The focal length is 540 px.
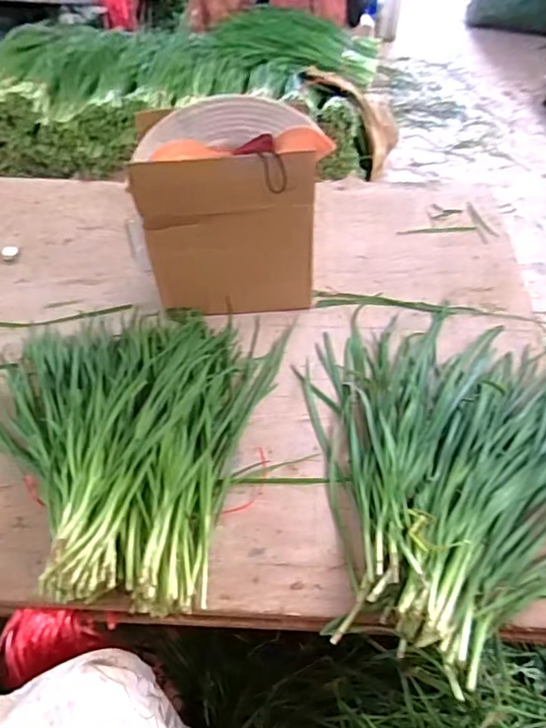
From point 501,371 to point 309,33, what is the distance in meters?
1.466

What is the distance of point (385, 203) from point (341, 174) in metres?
0.579

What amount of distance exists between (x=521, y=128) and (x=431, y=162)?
1.676 ft

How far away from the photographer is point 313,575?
521mm

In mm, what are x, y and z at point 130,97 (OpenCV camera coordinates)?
(-352, -631, 1590)

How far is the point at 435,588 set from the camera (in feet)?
1.415

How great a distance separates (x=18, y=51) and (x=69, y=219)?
87.8 cm

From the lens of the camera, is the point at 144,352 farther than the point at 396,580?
Yes

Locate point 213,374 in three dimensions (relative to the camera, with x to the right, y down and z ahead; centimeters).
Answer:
(-7.8, 2.2, 74.2)

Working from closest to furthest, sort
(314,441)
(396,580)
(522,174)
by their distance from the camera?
(396,580), (314,441), (522,174)

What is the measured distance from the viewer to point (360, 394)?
71.7 cm

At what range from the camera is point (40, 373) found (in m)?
0.757

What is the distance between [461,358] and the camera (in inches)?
29.93

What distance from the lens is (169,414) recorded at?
0.592 meters

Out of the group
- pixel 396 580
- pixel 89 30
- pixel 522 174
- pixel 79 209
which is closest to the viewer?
pixel 396 580

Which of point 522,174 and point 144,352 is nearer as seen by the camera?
point 144,352

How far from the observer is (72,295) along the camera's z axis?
919 mm

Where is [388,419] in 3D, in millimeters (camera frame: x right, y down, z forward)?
(145, 74, 666)

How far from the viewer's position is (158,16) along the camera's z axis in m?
2.255

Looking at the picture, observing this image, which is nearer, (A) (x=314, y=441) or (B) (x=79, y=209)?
(A) (x=314, y=441)

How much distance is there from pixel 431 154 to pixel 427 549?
196.0 cm

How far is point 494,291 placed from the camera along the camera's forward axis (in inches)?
35.10

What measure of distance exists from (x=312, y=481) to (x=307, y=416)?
109 mm
